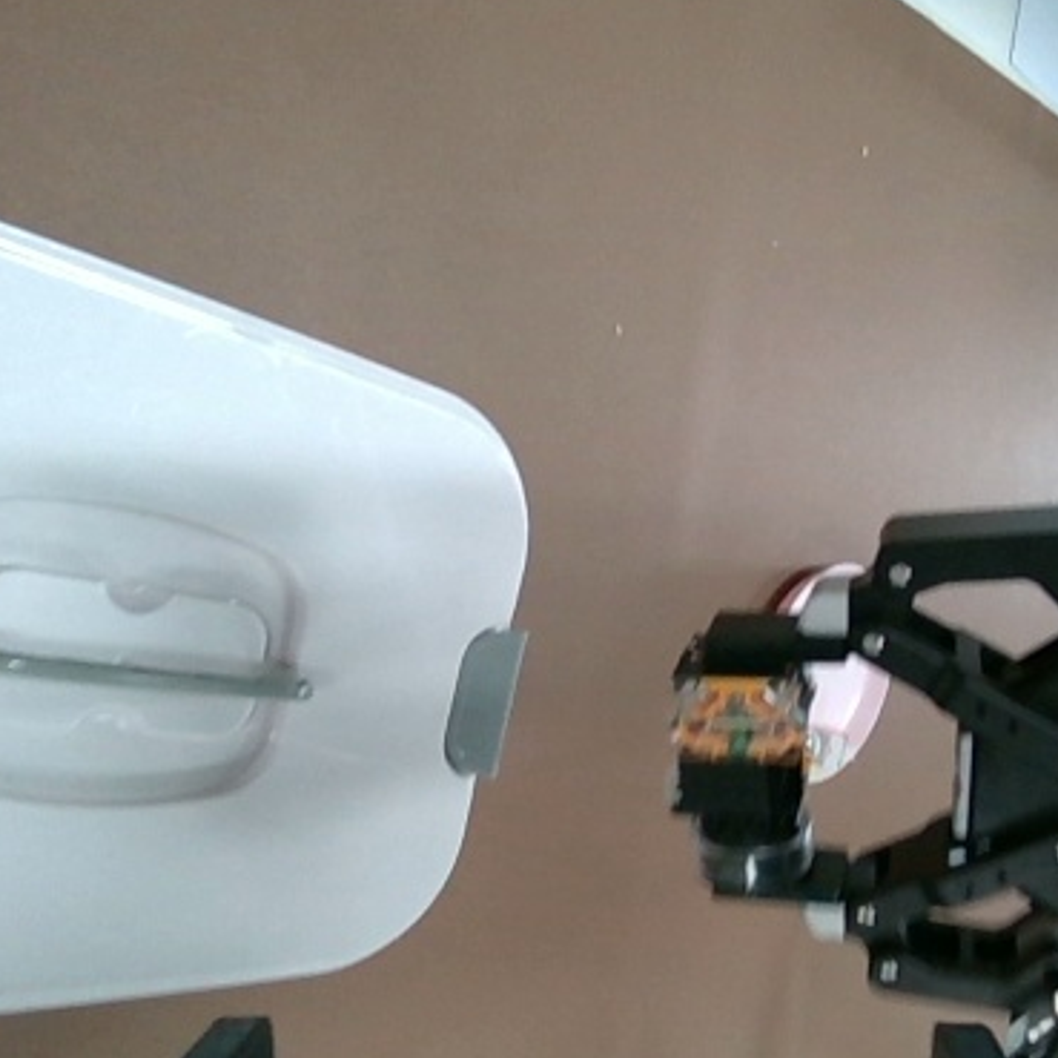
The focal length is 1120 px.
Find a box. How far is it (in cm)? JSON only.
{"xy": [93, 339], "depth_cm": 33.3}
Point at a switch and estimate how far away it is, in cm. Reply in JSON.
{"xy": [735, 752], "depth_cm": 28.6}
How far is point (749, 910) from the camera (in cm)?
93.1
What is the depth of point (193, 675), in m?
0.372
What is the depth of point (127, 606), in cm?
35.5
